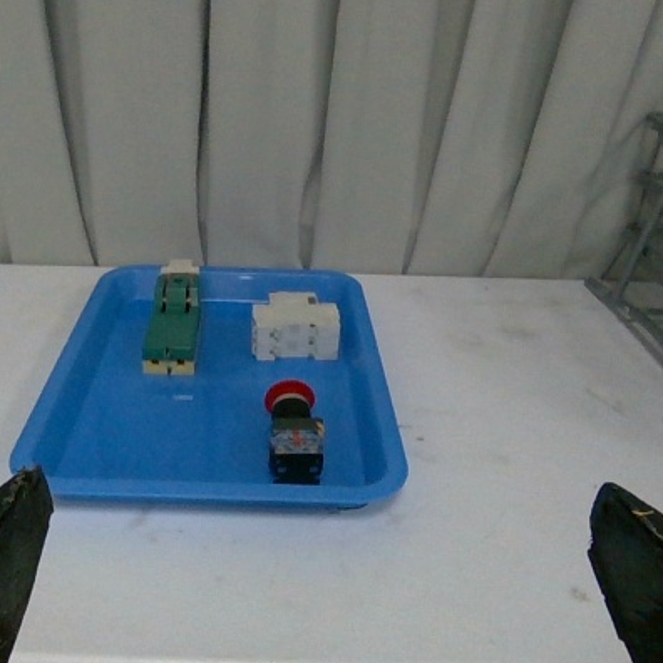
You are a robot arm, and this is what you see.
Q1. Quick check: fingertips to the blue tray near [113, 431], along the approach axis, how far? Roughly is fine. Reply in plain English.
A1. Measured along the approach axis, the fingertips are short of the blue tray near [113, 431] by 0.33 m.

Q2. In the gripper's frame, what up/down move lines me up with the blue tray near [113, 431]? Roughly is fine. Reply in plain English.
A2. In the gripper frame, the vertical correction needed to align with the blue tray near [113, 431] is 0.25 m down.

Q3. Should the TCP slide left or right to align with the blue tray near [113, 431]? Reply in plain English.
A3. Aligning the TCP with the blue tray near [113, 431] requires a shift to the left.

